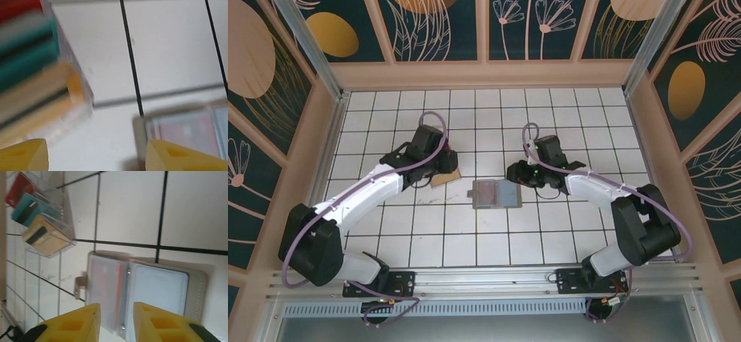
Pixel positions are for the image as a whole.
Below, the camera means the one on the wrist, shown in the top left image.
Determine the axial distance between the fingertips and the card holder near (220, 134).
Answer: 12.1 cm
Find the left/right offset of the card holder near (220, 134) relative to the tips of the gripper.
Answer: 12.0 cm right
